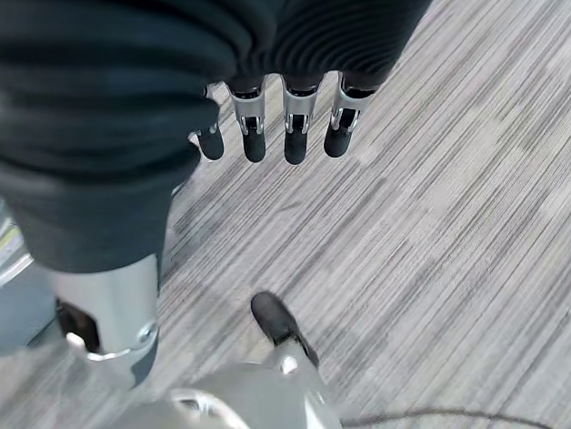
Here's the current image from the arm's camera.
The spot at <249, 87> appears at a camera distance of 11.6 cm.
The spot at <345, 334> lies at a distance from the spot at <249, 87> of about 56.7 cm.
In terms of distance to the camera, between the spot at <345, 334> and the spot at <371, 148> the larger belongs to the spot at <371, 148>.
The camera sees the spot at <325, 280> at a depth of 60.8 cm.
Along the camera's viewing axis, the spot at <400, 229> is 63.3 cm out.
Looking through the camera, the spot at <556, 45> is about 74.5 cm away.
